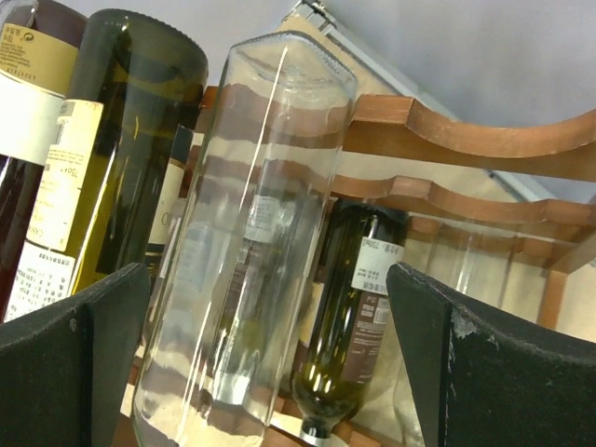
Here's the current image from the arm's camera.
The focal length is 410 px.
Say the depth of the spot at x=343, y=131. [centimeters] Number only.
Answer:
19.7
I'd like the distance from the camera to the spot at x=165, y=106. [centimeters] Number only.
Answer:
21.5
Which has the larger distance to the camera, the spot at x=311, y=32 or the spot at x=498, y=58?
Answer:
spot at x=311, y=32
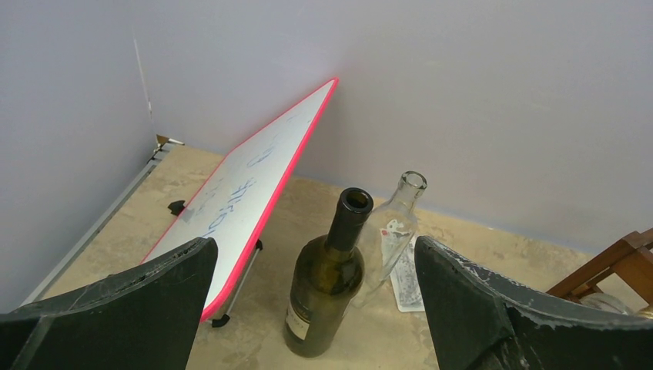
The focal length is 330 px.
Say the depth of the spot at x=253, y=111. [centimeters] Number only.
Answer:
61.6
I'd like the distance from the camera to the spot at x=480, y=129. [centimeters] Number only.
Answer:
55.2
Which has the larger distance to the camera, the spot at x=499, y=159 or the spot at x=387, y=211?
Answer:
spot at x=499, y=159
